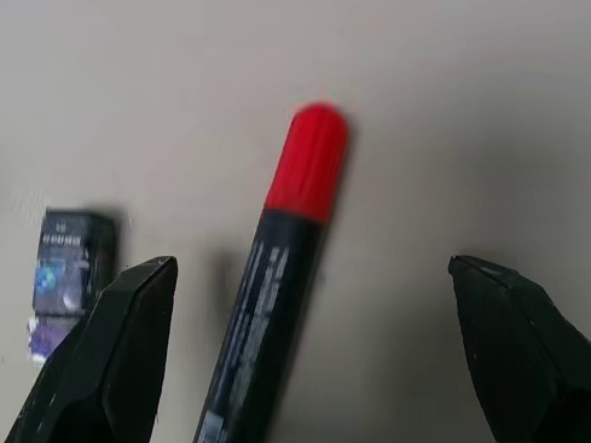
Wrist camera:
I want to know how far the marker at 287,260 is from the camera. About 13.1 cm
What's the distance to pixel 583,291 from the camera position? About 12.7 cm
what depth is pixel 68,135 at About 15.3 cm
I'm trying to figure out if pixel 35,163 or pixel 497,327 is closer to the camera. Which? Pixel 497,327
What distance is pixel 237,244 from the camera at? About 14.2 cm
What is the distance between the camera and pixel 453,163? About 13.6 cm
What depth does the camera see pixel 154,82 at? About 15.2 cm
